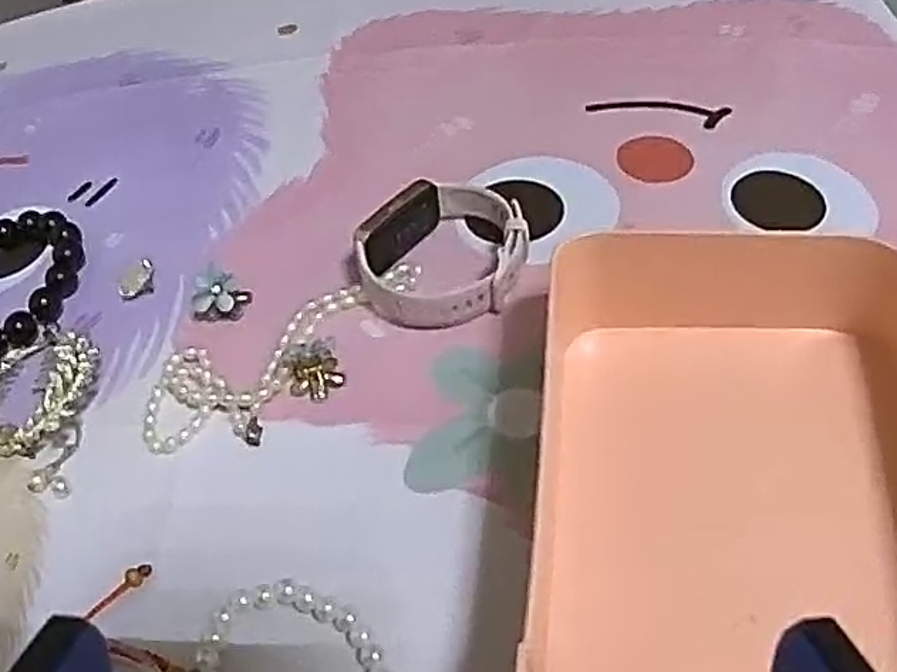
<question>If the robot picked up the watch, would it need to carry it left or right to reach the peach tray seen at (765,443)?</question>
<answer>Right.</answer>
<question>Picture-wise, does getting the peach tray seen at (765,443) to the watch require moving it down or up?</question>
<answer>Up.</answer>
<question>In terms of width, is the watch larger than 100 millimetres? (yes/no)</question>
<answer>No.</answer>
